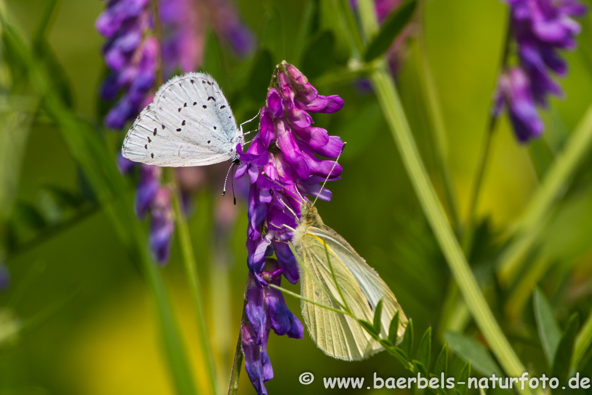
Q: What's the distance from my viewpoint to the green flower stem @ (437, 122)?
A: 16.7 centimeters or so.
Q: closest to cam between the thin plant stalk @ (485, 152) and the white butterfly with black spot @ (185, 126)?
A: Looks like the white butterfly with black spot.
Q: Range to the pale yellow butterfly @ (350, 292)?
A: Somewhere near 12.6 centimeters.
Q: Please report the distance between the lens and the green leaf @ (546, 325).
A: I'd estimate 12.9 centimeters.
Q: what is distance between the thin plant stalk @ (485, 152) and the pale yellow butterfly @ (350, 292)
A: The distance is about 5.0 centimeters.
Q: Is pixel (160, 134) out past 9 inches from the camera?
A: No.
